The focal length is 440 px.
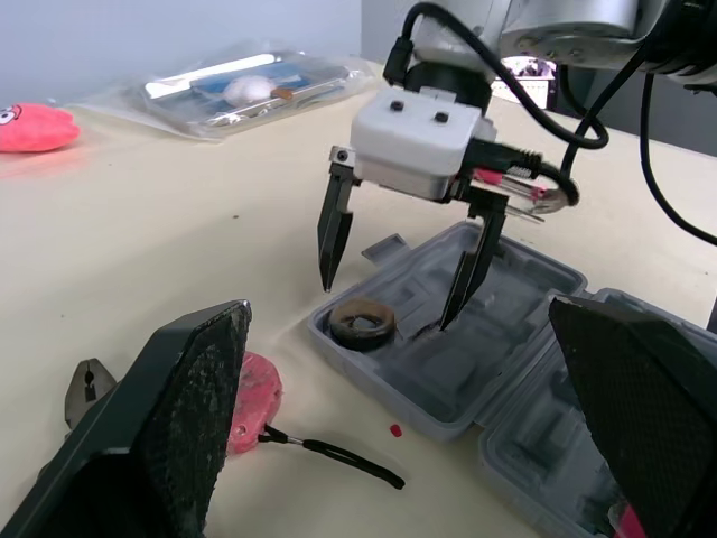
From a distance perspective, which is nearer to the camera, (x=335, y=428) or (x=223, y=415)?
(x=223, y=415)

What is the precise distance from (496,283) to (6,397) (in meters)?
0.314

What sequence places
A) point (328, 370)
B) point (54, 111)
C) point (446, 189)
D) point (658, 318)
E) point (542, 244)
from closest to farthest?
point (658, 318) → point (446, 189) → point (328, 370) → point (542, 244) → point (54, 111)

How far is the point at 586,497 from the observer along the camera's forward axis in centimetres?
20.1

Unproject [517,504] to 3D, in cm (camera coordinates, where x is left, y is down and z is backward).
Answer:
(-7.0, 10.7, -20.0)

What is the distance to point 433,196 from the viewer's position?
7.43 inches

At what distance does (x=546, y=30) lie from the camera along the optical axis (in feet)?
0.685

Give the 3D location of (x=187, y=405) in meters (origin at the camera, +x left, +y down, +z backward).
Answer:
(0.027, 0.020, -0.067)

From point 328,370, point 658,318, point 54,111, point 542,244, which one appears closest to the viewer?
point 658,318

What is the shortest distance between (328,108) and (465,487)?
0.592m

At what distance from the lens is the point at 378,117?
176 millimetres

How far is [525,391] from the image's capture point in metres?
0.249

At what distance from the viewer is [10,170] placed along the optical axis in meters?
0.439

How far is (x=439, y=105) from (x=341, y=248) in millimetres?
127

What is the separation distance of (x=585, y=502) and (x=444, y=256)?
0.200 m

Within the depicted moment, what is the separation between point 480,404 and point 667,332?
0.175 meters

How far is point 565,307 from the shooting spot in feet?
0.317

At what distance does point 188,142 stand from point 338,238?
1.114 ft

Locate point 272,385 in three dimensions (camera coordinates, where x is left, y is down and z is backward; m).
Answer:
(0.048, 0.061, -0.236)

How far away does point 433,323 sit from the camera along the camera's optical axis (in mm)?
292

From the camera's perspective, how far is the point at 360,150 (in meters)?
0.180

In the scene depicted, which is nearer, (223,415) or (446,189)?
(223,415)

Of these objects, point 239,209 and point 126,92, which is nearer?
point 239,209
